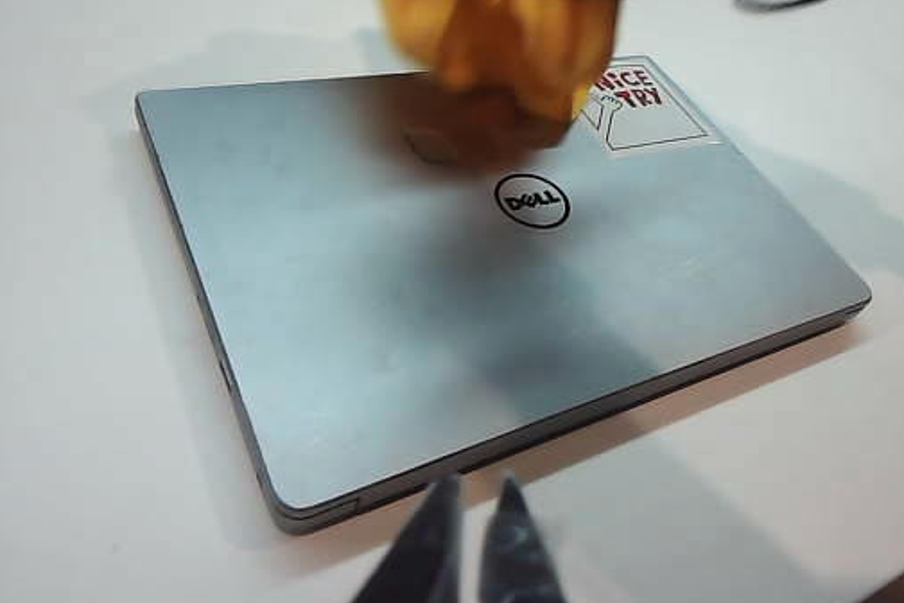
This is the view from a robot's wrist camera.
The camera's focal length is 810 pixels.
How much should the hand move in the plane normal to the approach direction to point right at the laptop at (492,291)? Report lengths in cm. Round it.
Left by 2cm, then down by 14cm
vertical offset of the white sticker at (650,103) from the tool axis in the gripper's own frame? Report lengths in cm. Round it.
Down by 13cm
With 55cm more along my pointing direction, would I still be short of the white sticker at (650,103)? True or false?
False
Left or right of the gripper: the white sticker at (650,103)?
Right
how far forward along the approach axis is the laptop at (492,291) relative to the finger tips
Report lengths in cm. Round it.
23cm
